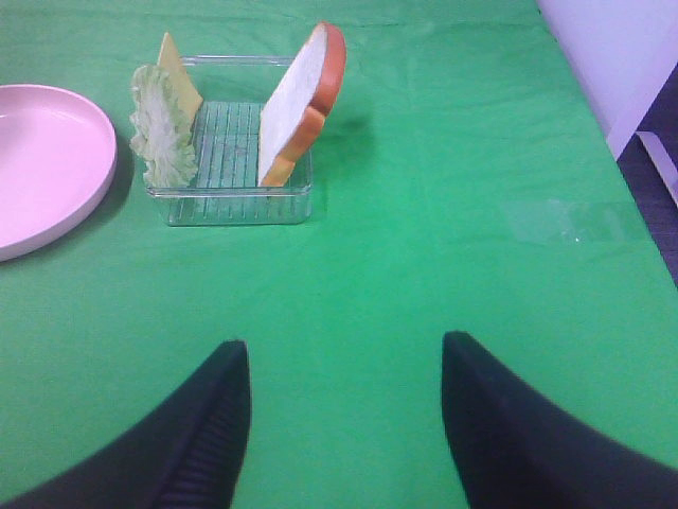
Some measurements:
**Question:** Is the surface at (584, 152) less than 90 centimetres away from where the picture was taken?
[a] No
[b] Yes
**Answer:** b

**Question:** From the camera, how far is the surface at (225, 154)?
[a] 101.2 centimetres
[b] 51.2 centimetres
**Answer:** b

**Question:** How far does the camera sit from the surface at (335, 118)?
[a] 114.0 centimetres
[b] 162.6 centimetres
[c] 79.9 centimetres
[d] 56.1 centimetres
**Answer:** d

**Question:** Going by depth from the camera, is the surface at (369, 222) the nearer one relative to the surface at (27, 458)?
[a] Yes
[b] No
**Answer:** b

